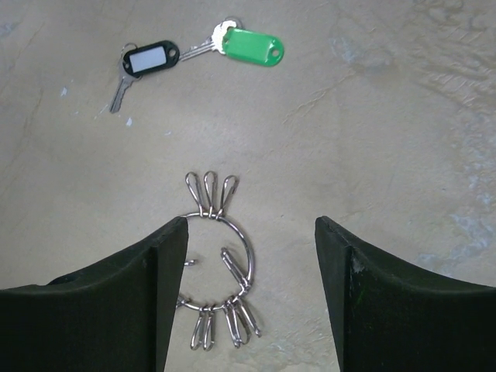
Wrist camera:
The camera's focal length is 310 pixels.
In the pointing direction, the distance still to close between the jaws and the white label is 16 centimeters.
The arm's lateral step to align the jaws with the silver key at pixel 126,79 is 11 centimeters to the left.
To center on the white label, the arm must translate left.
Distance from the claw tips to the green tag is estimated at 15 centimeters.
The remaining forward travel before the fingers are even with the silver key at pixel 126,79 is 15 centimeters.
